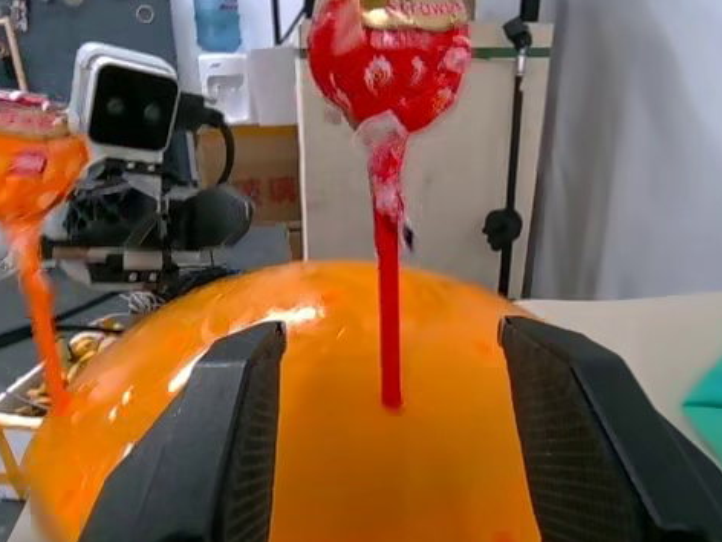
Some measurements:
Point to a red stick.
(387, 311)
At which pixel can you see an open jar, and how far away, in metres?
This photo doesn't show any open jar.
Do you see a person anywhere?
No
